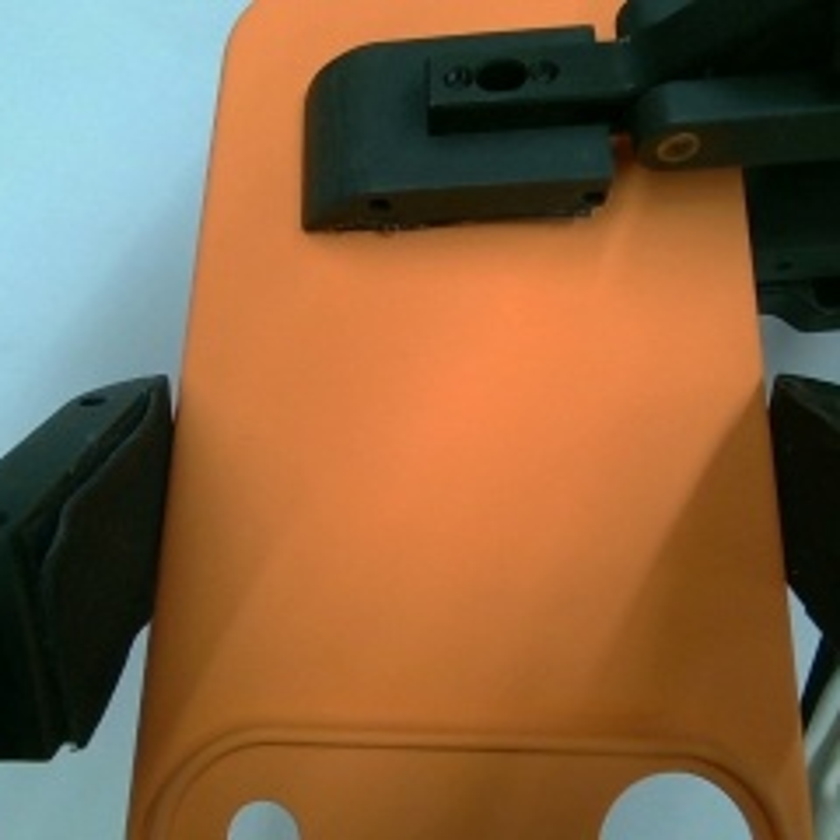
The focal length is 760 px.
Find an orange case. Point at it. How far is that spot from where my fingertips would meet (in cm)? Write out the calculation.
Where the fingertips would meet: at (488, 433), depth ≈ 11.2 cm
Orange case: at (474, 628), depth ≈ 8.4 cm
Forward = object depth - fingertip depth = 8.4 - 11.2 = -2.8 cm
Right of the fingertips ≈ -0.4 cm
Down from the fingertips ≈ 2.1 cm
Distance = sqrt(forward^2 + right^2 + down^2) = sqrt((-2.8)^2 + (-0.4)^2 + 2.1^2) = 3.5 cm
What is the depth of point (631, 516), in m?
0.088
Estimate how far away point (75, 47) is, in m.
0.216
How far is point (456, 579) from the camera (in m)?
0.085
